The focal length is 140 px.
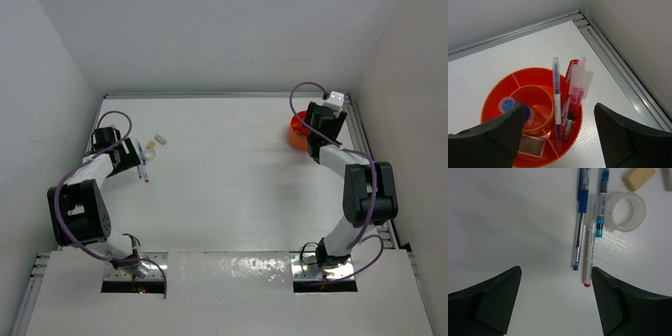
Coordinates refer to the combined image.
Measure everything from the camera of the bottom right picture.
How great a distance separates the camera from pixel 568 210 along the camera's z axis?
0.187 m

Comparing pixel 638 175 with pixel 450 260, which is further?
pixel 450 260

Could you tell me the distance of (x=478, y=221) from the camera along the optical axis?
7.24 inches

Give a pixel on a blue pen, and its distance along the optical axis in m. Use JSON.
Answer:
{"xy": [580, 231], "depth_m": 0.194}

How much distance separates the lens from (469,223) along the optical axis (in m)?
0.184

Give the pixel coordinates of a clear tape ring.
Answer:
(624, 211)

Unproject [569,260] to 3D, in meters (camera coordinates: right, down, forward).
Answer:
(0.013, 0.011, 0.208)

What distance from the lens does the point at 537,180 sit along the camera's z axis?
0.174 m

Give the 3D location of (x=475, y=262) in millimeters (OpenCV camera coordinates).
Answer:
(-127, 14, 200)

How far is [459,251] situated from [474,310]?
0.162 metres

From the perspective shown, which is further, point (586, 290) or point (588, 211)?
point (586, 290)

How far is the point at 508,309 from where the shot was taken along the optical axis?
0.379 feet

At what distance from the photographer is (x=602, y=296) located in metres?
0.110

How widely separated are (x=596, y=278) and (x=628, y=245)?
0.112 meters

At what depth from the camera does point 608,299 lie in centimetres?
9.6

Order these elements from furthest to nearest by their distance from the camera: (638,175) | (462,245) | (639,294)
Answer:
(462,245)
(638,175)
(639,294)

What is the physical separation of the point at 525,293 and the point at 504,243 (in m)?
0.087

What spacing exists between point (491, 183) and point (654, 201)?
22.2 centimetres

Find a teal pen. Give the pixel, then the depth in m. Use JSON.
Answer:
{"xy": [601, 206], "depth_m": 0.182}

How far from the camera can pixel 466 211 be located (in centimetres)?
17.9

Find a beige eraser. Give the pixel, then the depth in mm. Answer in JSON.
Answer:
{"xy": [640, 177], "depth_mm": 171}
